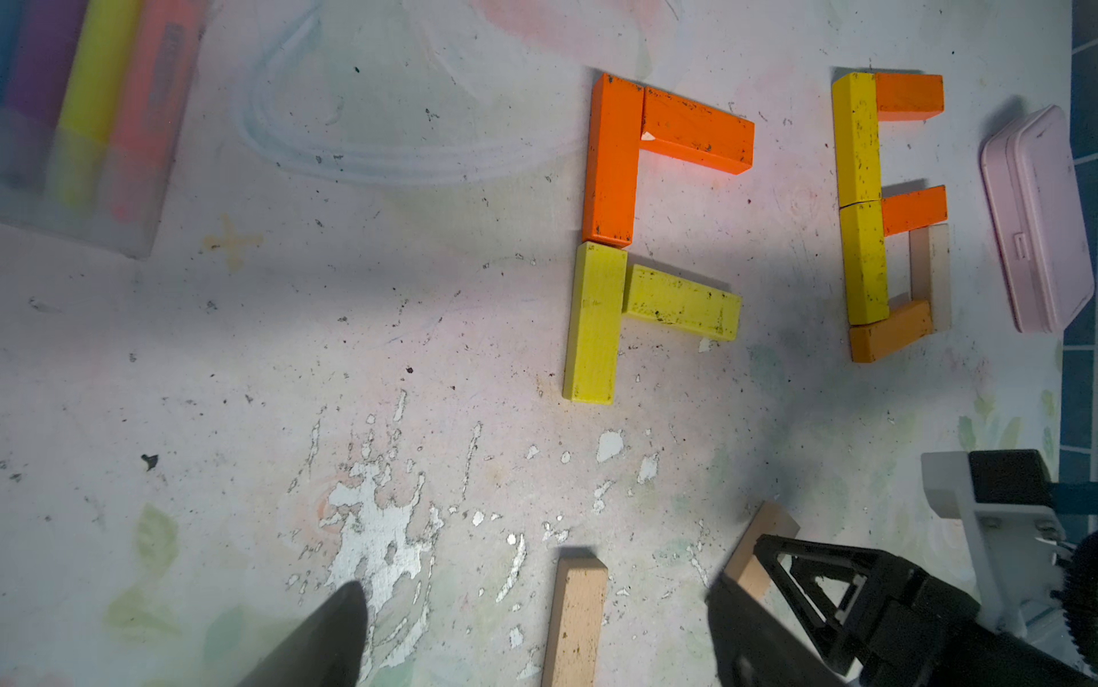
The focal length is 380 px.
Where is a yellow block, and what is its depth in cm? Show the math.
Pixel: (600, 261)
Opposite edges: (570, 320), (620, 325)
Apparent size = sqrt((620 - 570)^2 + (325 - 320)^2) = 50 px
True size: about 3.2 cm
Depth = focal length * true size / apparent size = 380 * 3.2 / 50 = 24.3 cm
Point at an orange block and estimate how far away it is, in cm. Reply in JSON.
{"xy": [688, 132], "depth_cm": 24.8}
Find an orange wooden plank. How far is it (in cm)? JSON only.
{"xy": [909, 94], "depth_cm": 31.6}
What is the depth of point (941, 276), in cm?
34.3
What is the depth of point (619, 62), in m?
0.24
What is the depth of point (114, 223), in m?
0.16
